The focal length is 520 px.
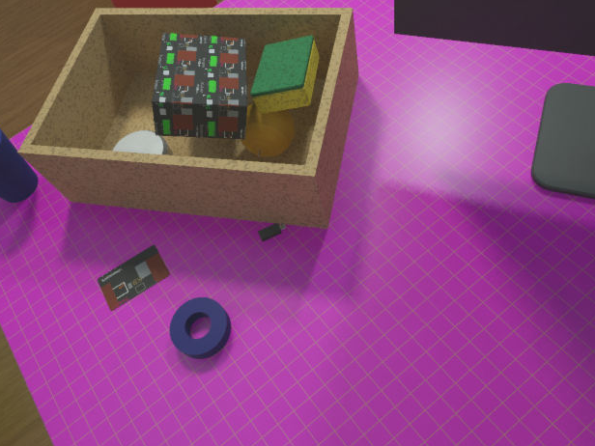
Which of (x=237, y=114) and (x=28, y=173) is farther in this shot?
(x=28, y=173)

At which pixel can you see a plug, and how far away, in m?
(270, 231), 0.658 m

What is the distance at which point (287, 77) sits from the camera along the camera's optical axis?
631 mm

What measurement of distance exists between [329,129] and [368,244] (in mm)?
147

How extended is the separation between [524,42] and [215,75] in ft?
1.161

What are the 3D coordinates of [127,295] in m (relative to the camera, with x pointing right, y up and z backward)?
(-0.216, -0.092, -0.656)

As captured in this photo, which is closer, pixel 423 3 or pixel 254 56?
pixel 423 3

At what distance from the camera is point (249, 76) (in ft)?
2.631

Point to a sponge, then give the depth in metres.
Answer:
(286, 75), 0.634 metres

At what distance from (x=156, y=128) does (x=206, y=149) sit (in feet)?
0.428

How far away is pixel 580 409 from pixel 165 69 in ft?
1.929

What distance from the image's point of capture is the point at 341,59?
2.059ft

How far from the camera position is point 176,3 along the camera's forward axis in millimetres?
2110

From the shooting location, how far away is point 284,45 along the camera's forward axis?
680mm

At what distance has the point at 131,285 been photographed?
662 millimetres

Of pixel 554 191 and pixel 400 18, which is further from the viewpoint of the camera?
pixel 554 191

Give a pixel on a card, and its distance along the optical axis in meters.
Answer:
(132,277), 0.668 meters

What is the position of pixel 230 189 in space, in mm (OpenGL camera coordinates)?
(-80, 40, -616)

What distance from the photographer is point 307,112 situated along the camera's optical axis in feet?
2.453

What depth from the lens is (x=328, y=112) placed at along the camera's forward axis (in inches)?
23.20
